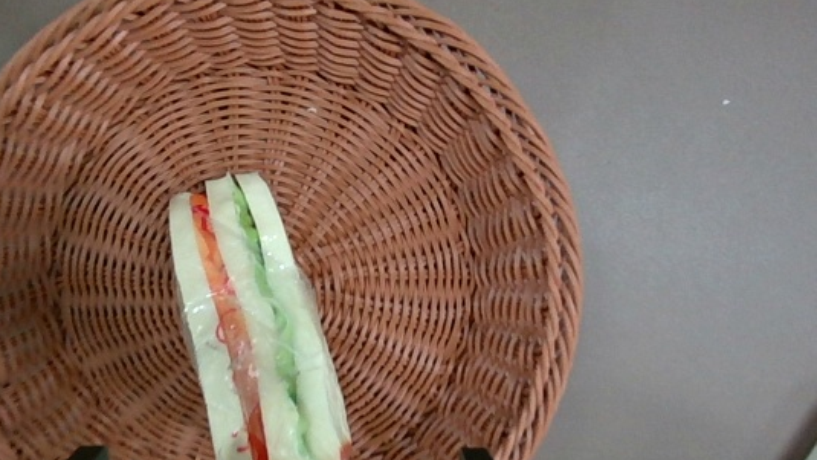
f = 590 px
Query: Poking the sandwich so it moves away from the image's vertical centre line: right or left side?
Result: right
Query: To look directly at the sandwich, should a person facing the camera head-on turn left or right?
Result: right
